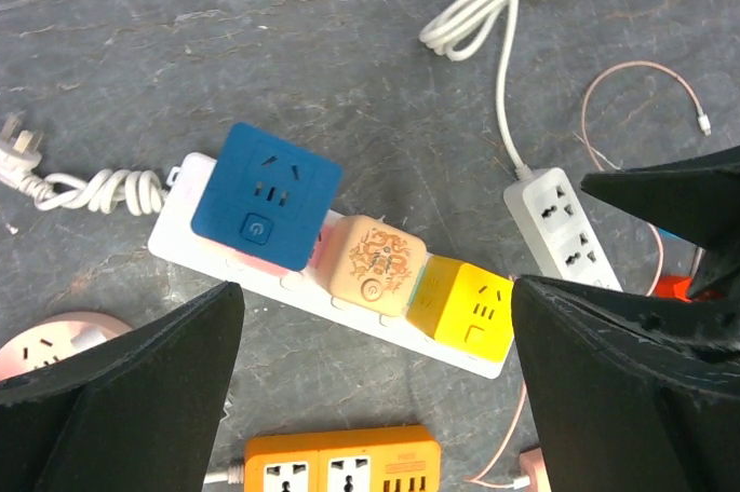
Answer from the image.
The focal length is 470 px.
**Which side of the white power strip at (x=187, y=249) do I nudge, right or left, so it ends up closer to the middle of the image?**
left

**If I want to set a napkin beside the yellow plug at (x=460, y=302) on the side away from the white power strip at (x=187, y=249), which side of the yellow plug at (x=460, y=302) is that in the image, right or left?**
right

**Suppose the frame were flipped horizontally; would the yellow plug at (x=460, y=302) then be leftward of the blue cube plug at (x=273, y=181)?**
yes

